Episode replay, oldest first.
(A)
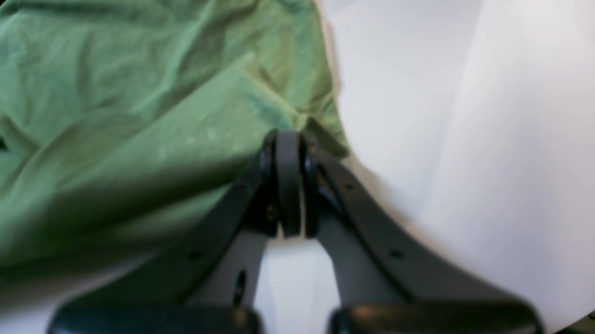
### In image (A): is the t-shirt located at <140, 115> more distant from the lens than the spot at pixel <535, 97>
Nope

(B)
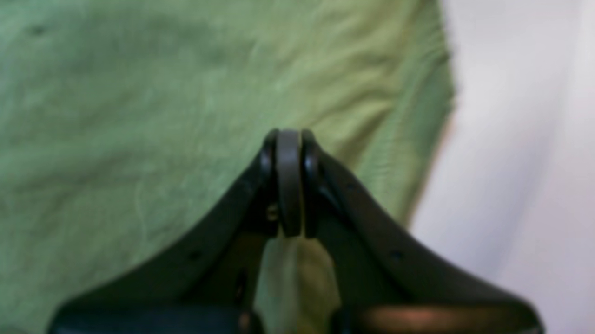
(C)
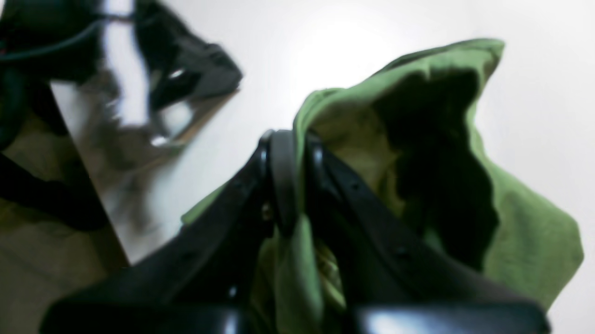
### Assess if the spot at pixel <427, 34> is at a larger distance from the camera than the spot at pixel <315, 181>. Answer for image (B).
Yep

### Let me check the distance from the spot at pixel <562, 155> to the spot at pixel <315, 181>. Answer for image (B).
17.7 cm

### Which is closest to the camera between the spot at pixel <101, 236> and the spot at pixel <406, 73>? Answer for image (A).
The spot at pixel <101, 236>

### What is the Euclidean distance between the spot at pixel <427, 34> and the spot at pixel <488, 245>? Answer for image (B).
13.0 cm

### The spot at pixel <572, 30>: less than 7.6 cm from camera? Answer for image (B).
Nope

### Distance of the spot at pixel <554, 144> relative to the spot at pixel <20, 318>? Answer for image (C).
129.2 cm

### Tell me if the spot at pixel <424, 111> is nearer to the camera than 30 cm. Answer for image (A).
Yep

